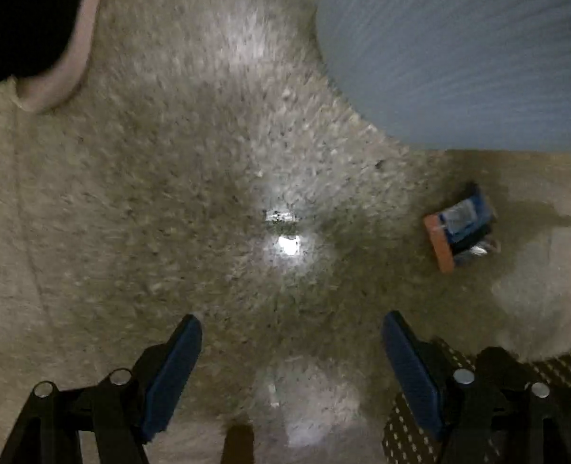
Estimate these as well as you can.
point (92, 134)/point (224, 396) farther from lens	Point (224, 396).
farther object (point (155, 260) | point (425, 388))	Point (155, 260).
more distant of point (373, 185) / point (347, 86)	Point (373, 185).
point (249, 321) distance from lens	25.1 centimetres.
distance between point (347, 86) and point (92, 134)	21.2 centimetres.
